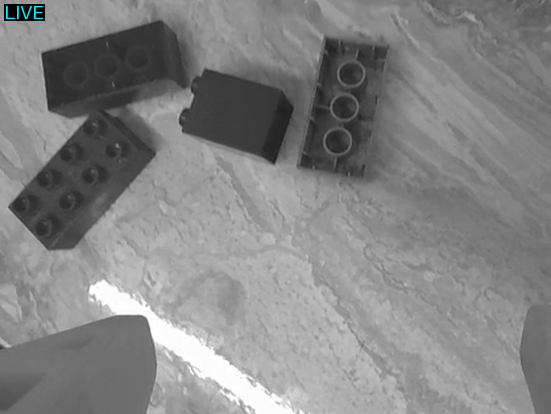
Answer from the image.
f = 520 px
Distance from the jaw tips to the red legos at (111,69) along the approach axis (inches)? 6.8
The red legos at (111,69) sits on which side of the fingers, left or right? left
